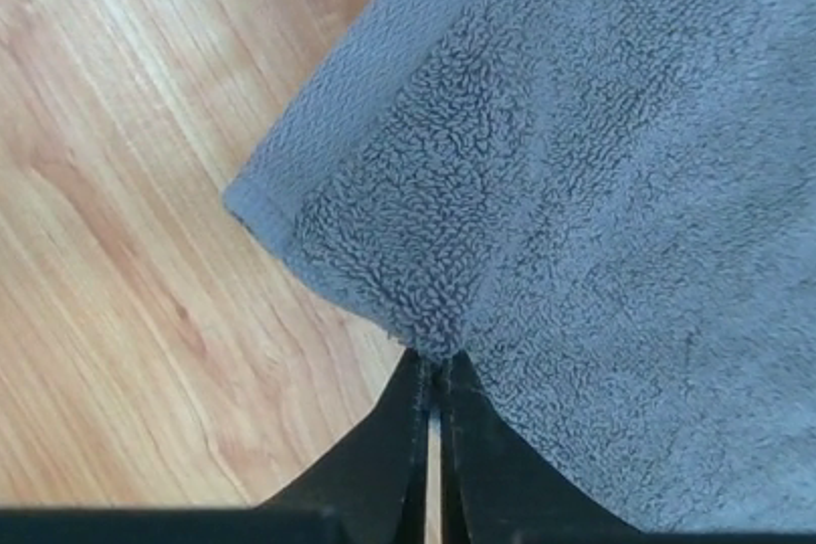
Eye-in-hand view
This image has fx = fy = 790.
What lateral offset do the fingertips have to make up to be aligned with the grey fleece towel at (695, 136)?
About 0.060 m right, I think.
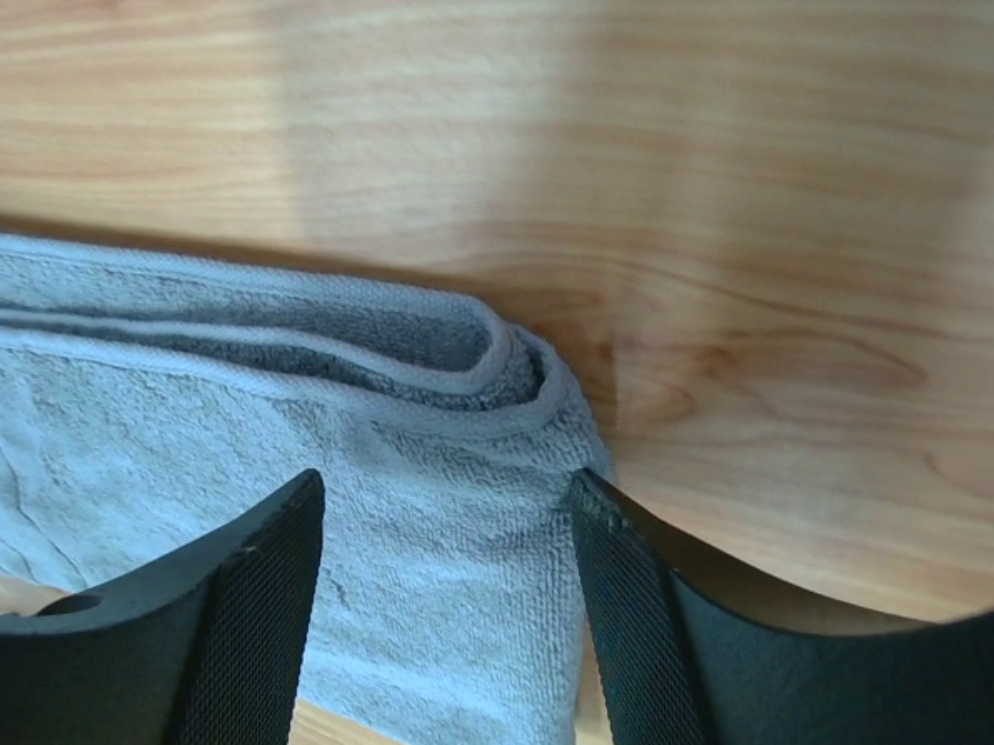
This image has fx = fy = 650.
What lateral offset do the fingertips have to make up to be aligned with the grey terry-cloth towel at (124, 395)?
About 0.098 m left, I think.
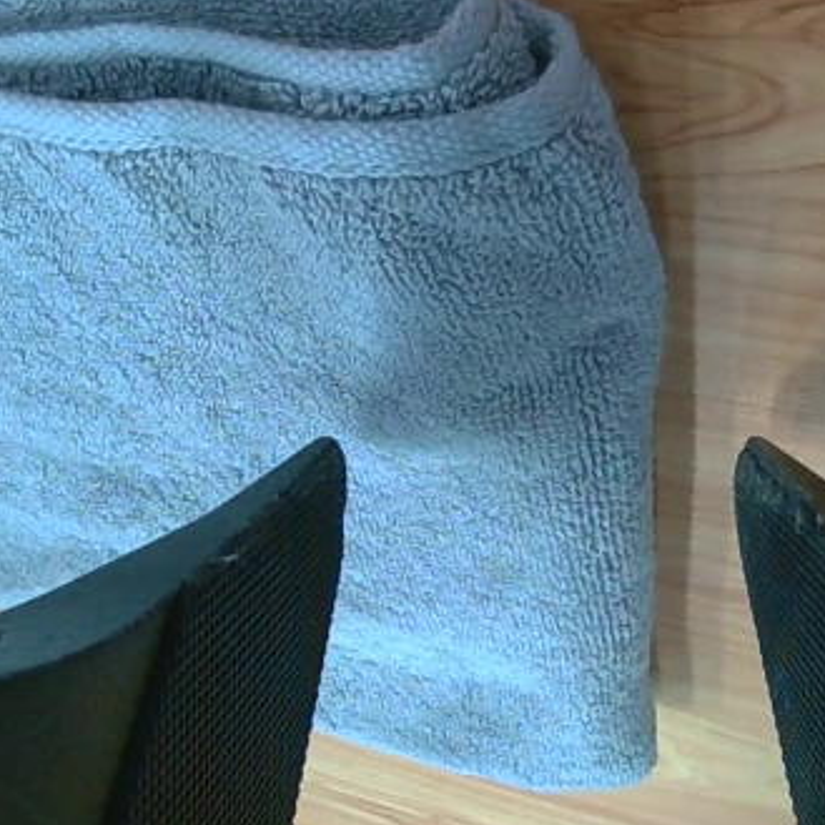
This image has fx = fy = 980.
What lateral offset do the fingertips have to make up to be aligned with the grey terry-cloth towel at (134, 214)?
About 0.064 m left, I think.
